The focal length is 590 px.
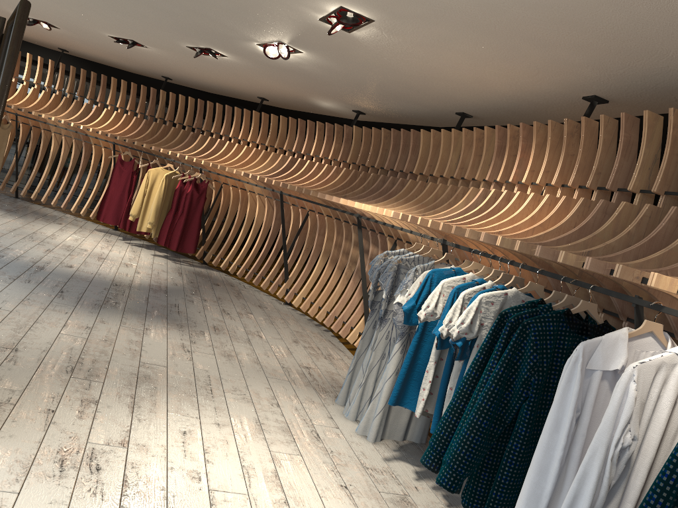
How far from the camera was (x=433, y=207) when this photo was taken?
5.56m

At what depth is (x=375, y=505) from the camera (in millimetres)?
3097

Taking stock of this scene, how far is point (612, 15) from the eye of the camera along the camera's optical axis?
2.98 metres

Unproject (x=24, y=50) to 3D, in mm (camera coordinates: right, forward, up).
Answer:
(-5843, 10896, 3591)

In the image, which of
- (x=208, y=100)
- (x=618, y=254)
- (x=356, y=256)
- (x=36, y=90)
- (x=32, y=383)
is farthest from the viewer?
(x=208, y=100)

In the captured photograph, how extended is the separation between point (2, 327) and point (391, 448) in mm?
2795

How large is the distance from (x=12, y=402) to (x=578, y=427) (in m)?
2.74

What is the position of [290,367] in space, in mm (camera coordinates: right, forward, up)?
(-418, 5109, -1076)

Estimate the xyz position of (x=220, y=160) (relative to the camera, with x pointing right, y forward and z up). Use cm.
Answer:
(-181, 892, 127)

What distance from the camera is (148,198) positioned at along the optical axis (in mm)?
8924

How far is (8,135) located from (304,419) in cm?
851

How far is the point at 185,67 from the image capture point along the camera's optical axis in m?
8.57

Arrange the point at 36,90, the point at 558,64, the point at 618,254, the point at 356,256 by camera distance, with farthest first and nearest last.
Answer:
the point at 36,90, the point at 356,256, the point at 558,64, the point at 618,254

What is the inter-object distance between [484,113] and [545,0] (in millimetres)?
2918

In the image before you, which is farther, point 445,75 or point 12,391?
point 445,75

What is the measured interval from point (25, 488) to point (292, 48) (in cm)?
435

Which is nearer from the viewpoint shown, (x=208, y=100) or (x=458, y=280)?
(x=458, y=280)

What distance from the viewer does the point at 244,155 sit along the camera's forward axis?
29.6 feet

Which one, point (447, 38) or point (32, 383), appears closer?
point (32, 383)

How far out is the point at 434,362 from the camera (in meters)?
3.48

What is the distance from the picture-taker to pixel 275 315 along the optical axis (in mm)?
7016

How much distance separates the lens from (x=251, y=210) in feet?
29.1

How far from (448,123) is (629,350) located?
4959 mm
